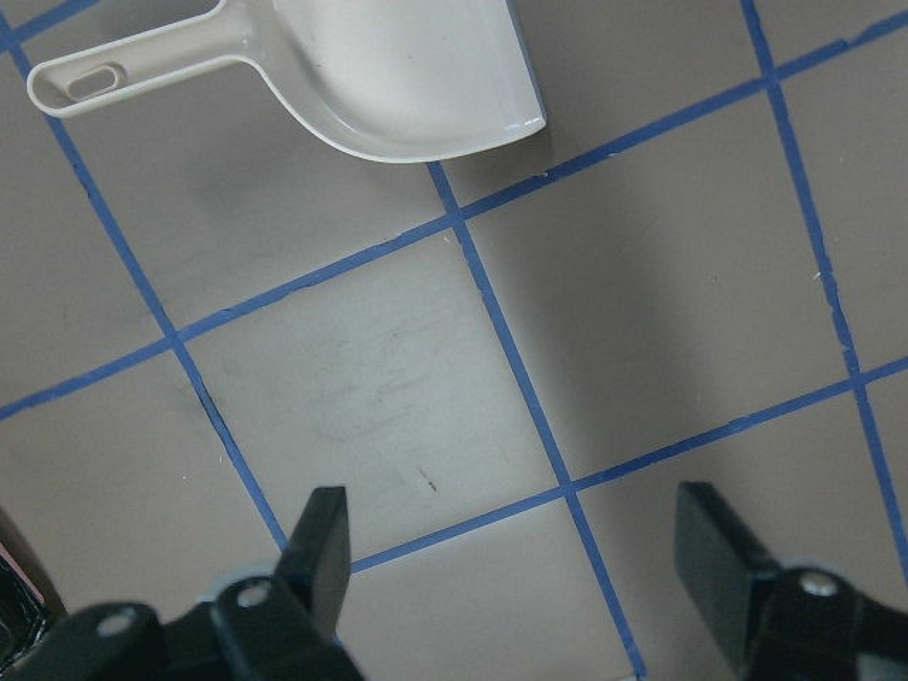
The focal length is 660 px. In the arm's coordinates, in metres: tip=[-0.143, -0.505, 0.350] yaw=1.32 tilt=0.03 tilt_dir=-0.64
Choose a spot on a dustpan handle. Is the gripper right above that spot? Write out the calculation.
Dustpan handle: pixel (51, 91)
Going straight down, the gripper lands at: (496, 283)
Error right in the image ≈ -0.271 m
Error up in the image ≈ 0.132 m
Image right, in the arm's axes = (cos(yaw), sin(yaw)) = (cos(1.32), sin(1.32)) = (0.248, 0.969)
Image up, in the arm's axes = (-sin(yaw), cos(yaw)) = (-0.969, 0.248)
Move = error right × image right + error up × image up = -0.271 × (0.248, 0.969) + 0.132 × (-0.969, 0.248) = (-0.195, -0.230) m
Goal = tip + move = (-0.143, -0.505) + (-0.195, -0.230) = (-0.338, -0.735) m
Distance to move = √((-0.195)² + (-0.230)²) = 0.302 m
Lined up (within 0.02 m)? 0.302 ≥ 0.02, so no
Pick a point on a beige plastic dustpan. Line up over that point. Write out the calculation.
Beige plastic dustpan: pixel (399, 81)
Going straight down, the gripper lands at: (496, 283)
Error right in the image ≈ -0.066 m
Error up in the image ≈ 0.142 m
Image right, in the arm's axes = (cos(yaw), sin(yaw)) = (cos(1.32), sin(1.32)) = (0.248, 0.969)
Image up, in the arm's axes = (-sin(yaw), cos(yaw)) = (-0.969, 0.248)
Move = error right × image right + error up × image up = -0.066 × (0.248, 0.969) + 0.142 × (-0.969, 0.248) = (-0.154, -0.029) m
Goal = tip + move = (-0.143, -0.505) + (-0.154, -0.029) = (-0.297, -0.534) m
Distance to move = √((-0.154)² + (-0.029)²) = 0.157 m
Lined up before moving (within 0.02 m)? 0.157 ≥ 0.02, so no
